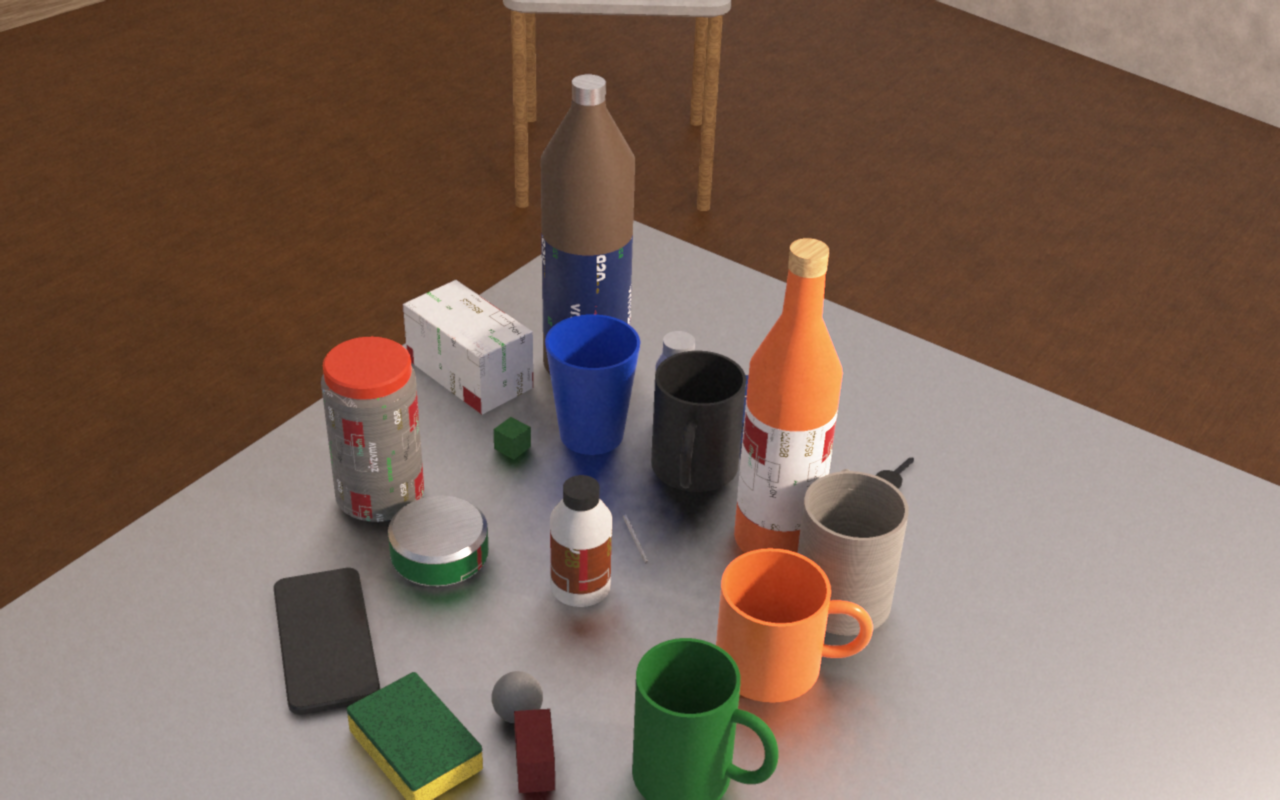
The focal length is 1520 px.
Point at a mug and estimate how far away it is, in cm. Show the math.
Pixel: (781, 599)
Edge pixels: (733, 560), (818, 673)
Apparent span = sqrt((818 - 733)^2 + (673 - 560)^2) = 141 px
True span: about 11.2 cm
Distance from the camera = focal length * true span / apparent span = 1520 * 11.2 / 141 = 120.7 cm
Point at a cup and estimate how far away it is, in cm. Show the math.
Pixel: (592, 390)
Edge pixels: (588, 315), (609, 450)
Apparent span = sqrt((609 - 588)^2 + (450 - 315)^2) = 137 px
True span: about 12.9 cm
Distance from the camera = focal length * true span / apparent span = 1520 * 12.9 / 137 = 143.1 cm
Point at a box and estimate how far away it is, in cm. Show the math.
Pixel: (469, 346)
Edge pixels: (409, 301), (529, 389)
Apparent span = sqrt((529 - 409)^2 + (389 - 301)^2) = 149 px
True span: about 14.7 cm
Distance from the camera = focal length * true span / apparent span = 1520 * 14.7 / 149 = 150.0 cm
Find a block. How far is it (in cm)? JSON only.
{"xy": [534, 750], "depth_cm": 111.6}
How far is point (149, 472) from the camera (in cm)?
247.8
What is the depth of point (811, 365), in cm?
120.8
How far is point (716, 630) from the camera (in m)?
1.264
